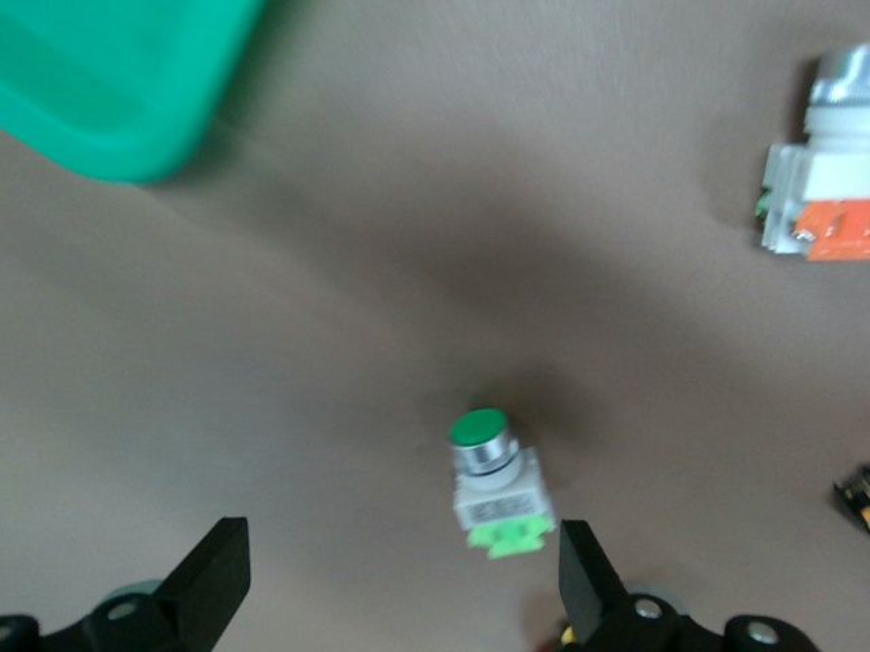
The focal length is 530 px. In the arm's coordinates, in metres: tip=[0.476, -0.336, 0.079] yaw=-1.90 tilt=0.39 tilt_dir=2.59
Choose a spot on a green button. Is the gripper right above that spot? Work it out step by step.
Green button: pixel (484, 424)
Going straight down, the gripper lands at: (430, 393)
Offset right in the image ≈ 0.024 m
Offset up in the image ≈ -0.006 m
Image right, in the arm's axes = (cos(yaw), sin(yaw)) = (cos(-1.90), sin(-1.90)) = (-0.323, -0.946)
Image up, in the arm's axes = (-sin(yaw), cos(yaw)) = (0.946, -0.323)
Move = offset right * image right + offset up * image up = 0.024 * (-0.323, -0.946) + (-0.006) * (0.946, -0.323) = (-0.013, -0.021) m
Target = tip + move = (0.476, -0.336) + (-0.013, -0.021) = (0.463, -0.357) m
Length of the move = sqrt((-0.013)^2 + (-0.021)^2) = 0.025 m
Lined up (within 0.02 m)? 0.025 >= 0.02, so no
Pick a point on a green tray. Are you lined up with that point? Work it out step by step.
Green tray: pixel (113, 84)
Going straight down, the gripper lands at: (430, 393)
Offset right in the image ≈ -0.109 m
Offset up in the image ≈ 0.127 m
Image right, in the arm's axes = (cos(yaw), sin(yaw)) = (cos(-1.90), sin(-1.90)) = (-0.323, -0.946)
Image up, in the arm's axes = (-sin(yaw), cos(yaw)) = (0.946, -0.323)
Move = offset right * image right + offset up * image up = -0.109 * (-0.323, -0.946) + 0.127 * (0.946, -0.323) = (0.155, 0.062) m
Target = tip + move = (0.476, -0.336) + (0.155, 0.062) = (0.631, -0.274) m
Length of the move = sqrt(0.155^2 + 0.062^2) = 0.167 m
Lined up (within 0.02 m)? 0.167 >= 0.02, so no
